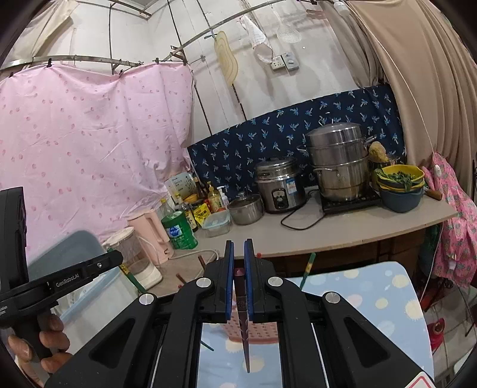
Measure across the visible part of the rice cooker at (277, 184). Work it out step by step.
Real size ≈ 22.3 cm
Endpoints: (258, 189), (301, 180)
Size in pixels = sqrt((301 - 258)^2 + (189 - 180)^2) = 44 px
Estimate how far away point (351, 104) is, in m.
0.812
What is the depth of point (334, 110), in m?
0.864
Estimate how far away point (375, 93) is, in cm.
70.6
